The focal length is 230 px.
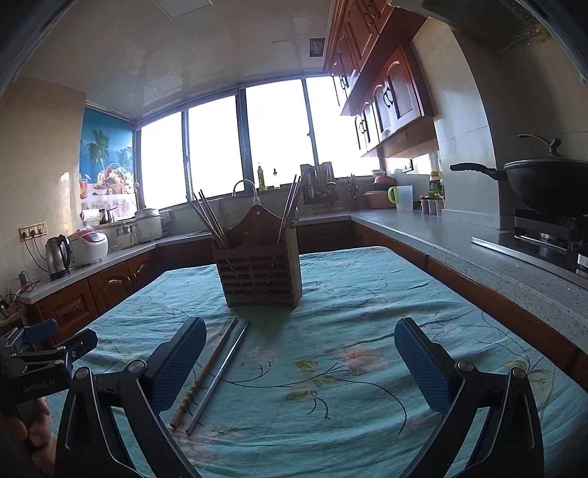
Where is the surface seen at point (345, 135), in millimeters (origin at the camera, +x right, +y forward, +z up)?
(455, 1957, 1129)

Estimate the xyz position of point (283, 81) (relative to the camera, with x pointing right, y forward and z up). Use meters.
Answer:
(-0.156, 1.840, 1.757)

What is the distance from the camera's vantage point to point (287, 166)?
2021 mm

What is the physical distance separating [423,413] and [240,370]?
0.202 m

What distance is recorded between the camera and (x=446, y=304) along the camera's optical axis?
0.974 feet

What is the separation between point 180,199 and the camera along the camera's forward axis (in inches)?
82.62

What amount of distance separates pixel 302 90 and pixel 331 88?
0.299m

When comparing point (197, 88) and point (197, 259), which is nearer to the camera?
point (197, 259)

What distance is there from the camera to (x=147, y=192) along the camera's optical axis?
82.11 inches

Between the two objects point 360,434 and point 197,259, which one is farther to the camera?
point 197,259

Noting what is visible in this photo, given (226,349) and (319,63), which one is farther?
(319,63)

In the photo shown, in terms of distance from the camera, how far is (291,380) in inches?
8.41

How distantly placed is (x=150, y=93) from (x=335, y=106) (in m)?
1.891

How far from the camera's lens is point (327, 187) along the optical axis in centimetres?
168.9

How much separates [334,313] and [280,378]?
0.153 metres

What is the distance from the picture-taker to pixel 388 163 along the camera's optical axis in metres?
1.893

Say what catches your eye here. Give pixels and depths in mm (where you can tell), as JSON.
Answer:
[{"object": "cloth", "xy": [330, 404], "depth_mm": 173}, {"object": "stove", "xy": [544, 235]}, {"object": "kettle", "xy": [58, 257]}, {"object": "wok", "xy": [540, 184]}, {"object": "table", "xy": [367, 294], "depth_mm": 391}, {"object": "cooker", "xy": [90, 246]}]

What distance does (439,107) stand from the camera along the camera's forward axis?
2.149 ft
